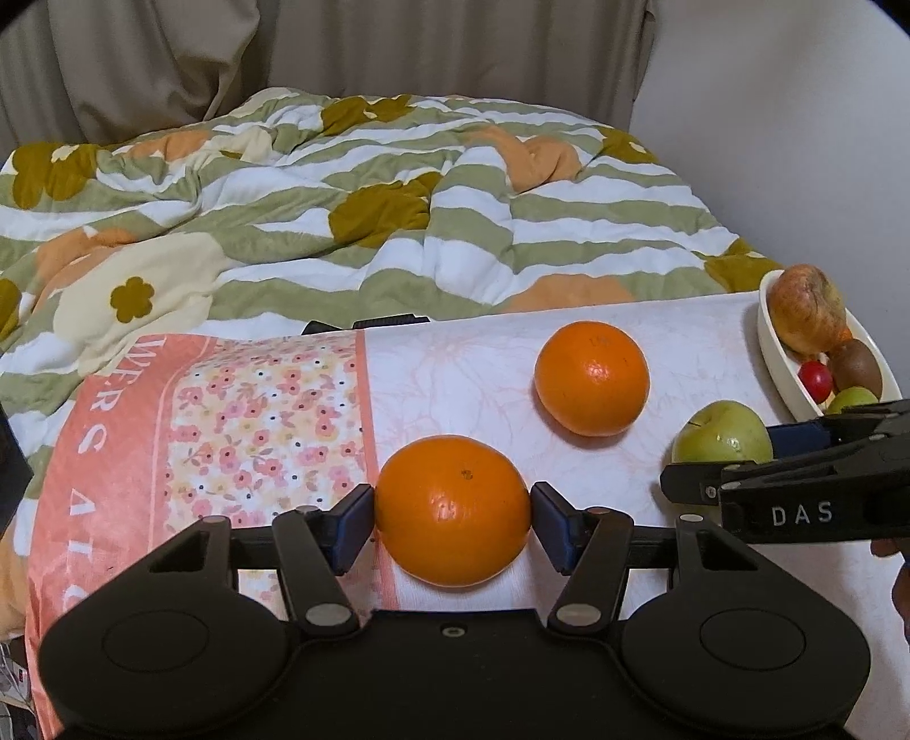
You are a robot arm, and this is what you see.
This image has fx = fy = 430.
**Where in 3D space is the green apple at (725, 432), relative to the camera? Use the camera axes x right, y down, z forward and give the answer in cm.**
(12.2, 1.6, 16.5)

